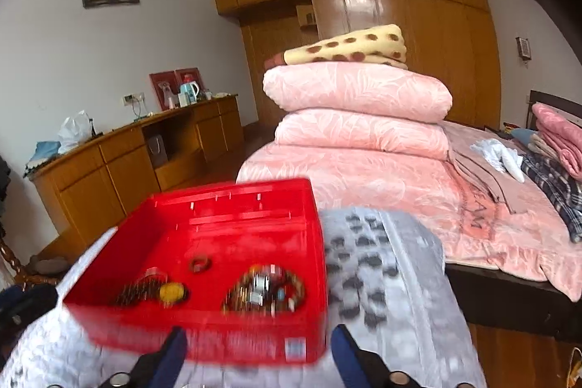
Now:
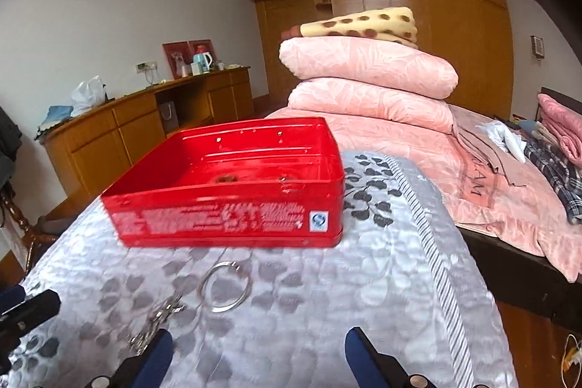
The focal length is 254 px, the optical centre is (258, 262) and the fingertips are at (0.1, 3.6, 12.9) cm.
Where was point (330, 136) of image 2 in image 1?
[314, 202]
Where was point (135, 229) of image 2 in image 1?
[104, 335]
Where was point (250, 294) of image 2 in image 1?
out of view
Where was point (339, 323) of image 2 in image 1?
out of view
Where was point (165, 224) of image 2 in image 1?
[131, 337]
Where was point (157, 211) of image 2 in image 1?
[121, 326]
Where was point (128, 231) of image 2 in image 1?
[97, 335]
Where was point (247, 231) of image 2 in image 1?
[218, 354]
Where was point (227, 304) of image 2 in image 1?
out of view
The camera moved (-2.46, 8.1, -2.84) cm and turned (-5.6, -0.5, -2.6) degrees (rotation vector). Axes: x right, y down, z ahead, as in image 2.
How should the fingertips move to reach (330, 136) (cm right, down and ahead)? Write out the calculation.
Same point in image 1: (314, 202)
Lens distortion: too large to triangulate
Depth by eye ~ 27.2 cm
Right of the camera ~ 8.7 cm
Down from the camera ~ -15.2 cm
From the fingertips = (right, down, depth) - fingertips = (8.7, -15.2, 27.2) - (0.1, 3.6, 12.9) = (8.6, -18.8, 14.3) cm
Between the fingers? no
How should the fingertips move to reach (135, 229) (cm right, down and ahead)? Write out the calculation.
Same point in image 1: (104, 335)
Lens distortion: too large to triangulate
Depth by eye ~ 24.7 cm
Right of the camera ~ -13.1 cm
Down from the camera ~ -3.4 cm
From the fingertips = (right, down, depth) - fingertips = (-13.1, -3.4, 24.7) - (0.1, 3.6, 12.9) = (-13.2, -7.0, 11.8) cm
Between the fingers? no
